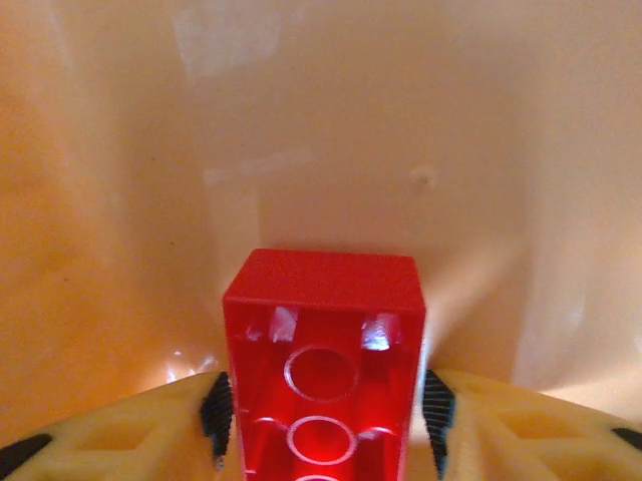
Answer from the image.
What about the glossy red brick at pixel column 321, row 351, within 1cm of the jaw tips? No
